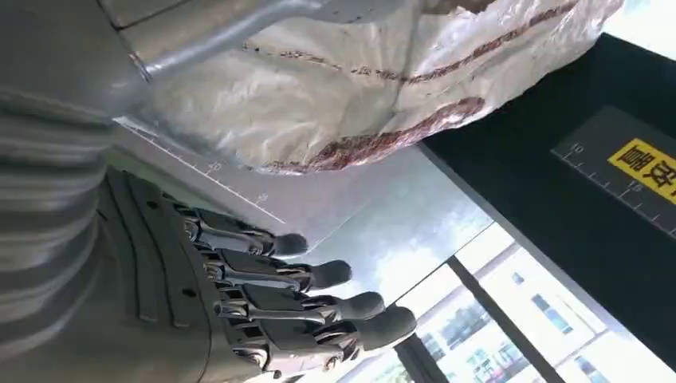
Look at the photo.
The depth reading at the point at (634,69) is 23.2 cm.
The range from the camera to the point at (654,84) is 22.2 cm.
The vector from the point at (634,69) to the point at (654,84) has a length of 1.7 cm.
